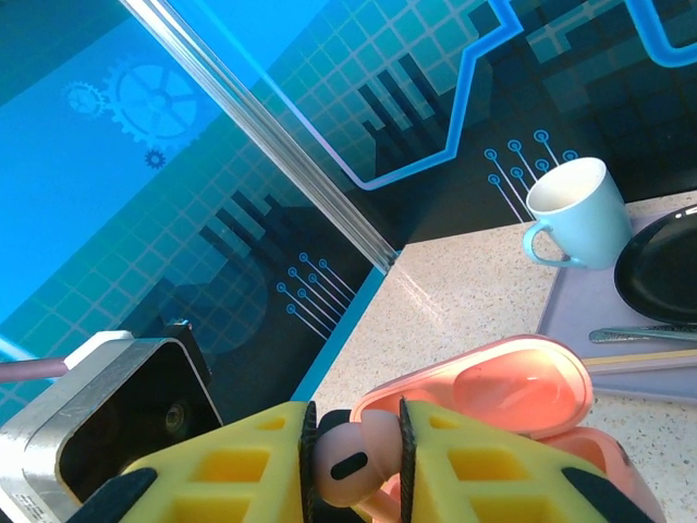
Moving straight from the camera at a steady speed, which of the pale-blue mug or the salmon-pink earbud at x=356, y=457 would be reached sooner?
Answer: the salmon-pink earbud
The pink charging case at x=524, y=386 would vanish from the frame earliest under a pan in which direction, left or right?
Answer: left
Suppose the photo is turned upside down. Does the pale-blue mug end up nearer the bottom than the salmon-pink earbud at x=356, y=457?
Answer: yes
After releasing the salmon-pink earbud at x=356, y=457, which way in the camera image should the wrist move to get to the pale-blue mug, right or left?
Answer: right
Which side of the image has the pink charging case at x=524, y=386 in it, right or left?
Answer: right
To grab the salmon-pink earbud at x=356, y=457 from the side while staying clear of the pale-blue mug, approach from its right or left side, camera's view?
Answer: left
